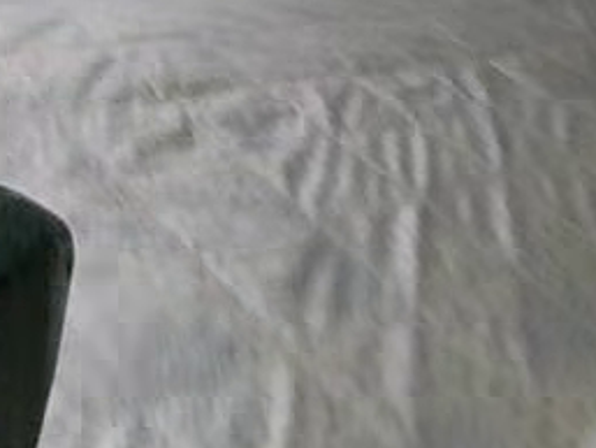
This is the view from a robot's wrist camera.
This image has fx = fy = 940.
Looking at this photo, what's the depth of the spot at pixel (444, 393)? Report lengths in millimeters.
About 526 millimeters.
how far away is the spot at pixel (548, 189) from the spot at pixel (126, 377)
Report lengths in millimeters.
It's about 405 millimeters.
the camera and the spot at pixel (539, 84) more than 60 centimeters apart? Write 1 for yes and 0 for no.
1
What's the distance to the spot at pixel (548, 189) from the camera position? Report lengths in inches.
It's about 29.6 inches away.
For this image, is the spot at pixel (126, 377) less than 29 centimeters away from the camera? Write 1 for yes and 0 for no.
0
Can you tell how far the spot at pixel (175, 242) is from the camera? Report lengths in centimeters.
That's 58.7 centimeters.
